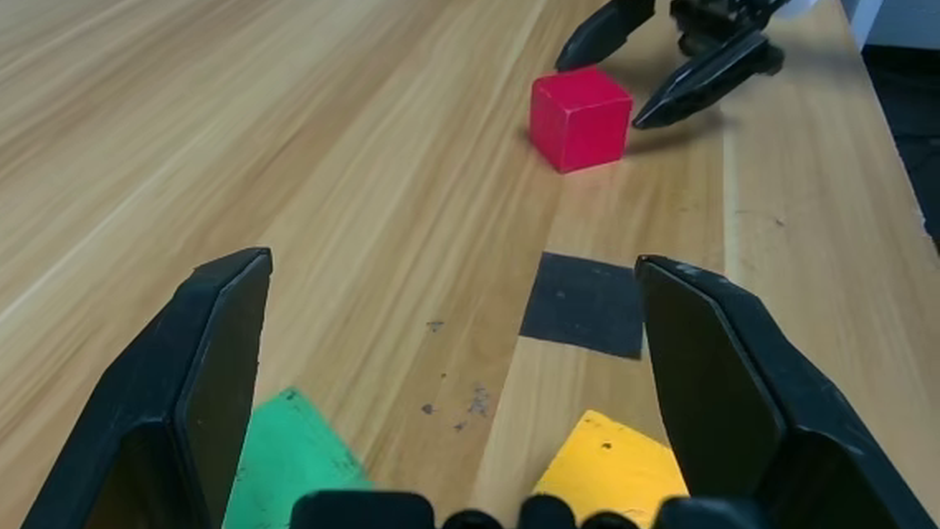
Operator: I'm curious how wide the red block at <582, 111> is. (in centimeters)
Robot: 5.7 centimeters.
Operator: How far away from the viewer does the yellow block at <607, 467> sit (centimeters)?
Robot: 18.2 centimeters.
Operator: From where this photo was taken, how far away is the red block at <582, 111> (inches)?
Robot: 13.3 inches.
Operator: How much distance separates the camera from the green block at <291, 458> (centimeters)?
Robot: 18.8 centimeters.
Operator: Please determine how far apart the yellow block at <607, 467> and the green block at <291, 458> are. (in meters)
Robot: 0.091 meters.
